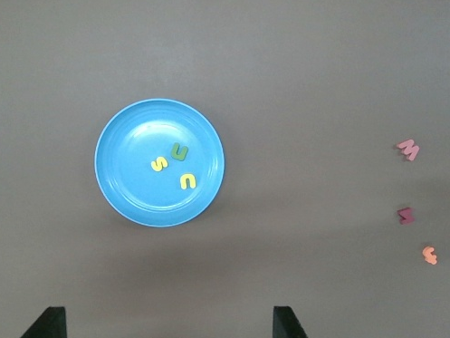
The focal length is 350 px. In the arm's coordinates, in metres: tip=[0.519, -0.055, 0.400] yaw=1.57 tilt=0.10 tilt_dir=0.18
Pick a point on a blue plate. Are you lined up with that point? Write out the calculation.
Blue plate: pixel (158, 159)
Going straight down, the gripper lands at: (181, 175)
Offset right in the image ≈ -0.036 m
Offset up in the image ≈ 0.025 m
Image right, in the arm's axes = (cos(yaw), sin(yaw)) = (cos(1.57), sin(1.57)) = (0.001, 1.000)
Image up, in the arm's axes = (-sin(yaw), cos(yaw)) = (-1.000, 0.001)
Move = offset right × image right + offset up × image up = -0.036 × (0.001, 1.000) + 0.025 × (-1.000, 0.001) = (-0.025, -0.036) m
New position = tip + move = (0.519, -0.055) + (-0.025, -0.036) = (0.494, -0.091) m
Distance to move = √((-0.025)² + (-0.036)²) = 0.044 m
Lined up (within 0.02 m)? 0.044 ≥ 0.02, so no
